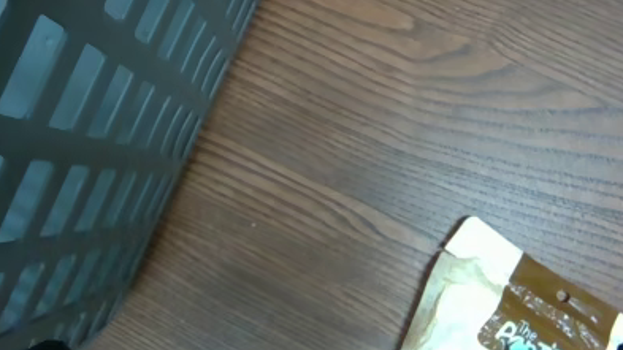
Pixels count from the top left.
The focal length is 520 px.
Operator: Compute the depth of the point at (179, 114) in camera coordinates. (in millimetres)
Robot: Its depth is about 267 millimetres.
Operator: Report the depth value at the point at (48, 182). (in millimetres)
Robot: 168 millimetres, roughly.
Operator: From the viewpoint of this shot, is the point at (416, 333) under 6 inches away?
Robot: No
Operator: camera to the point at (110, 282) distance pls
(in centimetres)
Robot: Roughly 28.3 centimetres.
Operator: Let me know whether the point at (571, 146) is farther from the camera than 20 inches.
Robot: No
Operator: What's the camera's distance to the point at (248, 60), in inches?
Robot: About 13.5 inches from the camera.
